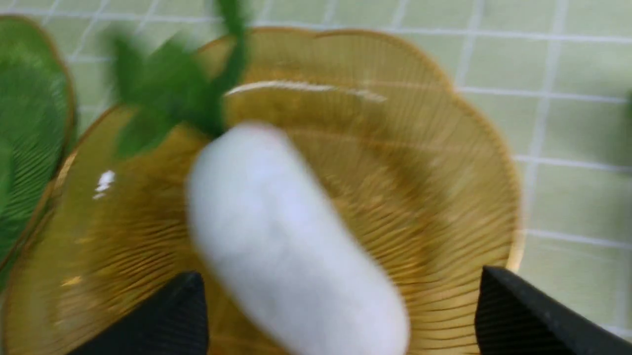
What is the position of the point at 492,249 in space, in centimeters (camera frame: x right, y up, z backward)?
(7.7, -3.0, -20.9)

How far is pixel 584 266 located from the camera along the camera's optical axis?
0.715ft

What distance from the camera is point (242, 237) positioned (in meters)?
0.201

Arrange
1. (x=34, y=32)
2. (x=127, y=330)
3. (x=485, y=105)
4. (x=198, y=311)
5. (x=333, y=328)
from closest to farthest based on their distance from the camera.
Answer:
(x=127, y=330) < (x=198, y=311) < (x=333, y=328) < (x=485, y=105) < (x=34, y=32)

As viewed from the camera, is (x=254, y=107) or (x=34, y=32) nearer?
(x=254, y=107)

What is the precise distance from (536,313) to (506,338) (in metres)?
0.016

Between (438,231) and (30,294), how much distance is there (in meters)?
0.204

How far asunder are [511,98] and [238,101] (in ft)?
0.512

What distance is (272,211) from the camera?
0.204 meters

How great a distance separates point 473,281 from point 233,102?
159 mm

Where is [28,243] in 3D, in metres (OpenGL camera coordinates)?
(-0.155, -0.030, -0.234)

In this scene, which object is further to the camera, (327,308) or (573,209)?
(573,209)

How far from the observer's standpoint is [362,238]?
0.237 meters

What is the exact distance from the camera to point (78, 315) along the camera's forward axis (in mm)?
225

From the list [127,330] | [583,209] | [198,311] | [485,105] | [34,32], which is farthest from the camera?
[34,32]

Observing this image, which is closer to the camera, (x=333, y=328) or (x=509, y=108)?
(x=333, y=328)

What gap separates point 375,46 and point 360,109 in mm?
34

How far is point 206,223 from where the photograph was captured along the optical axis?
0.682 feet

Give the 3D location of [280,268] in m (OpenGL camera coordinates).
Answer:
(-0.020, -0.037, -0.197)

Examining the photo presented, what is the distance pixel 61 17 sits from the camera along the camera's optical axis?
1.167 ft

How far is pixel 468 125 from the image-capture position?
0.224 meters

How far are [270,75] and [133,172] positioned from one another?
0.309ft

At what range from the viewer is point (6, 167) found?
12.11 inches
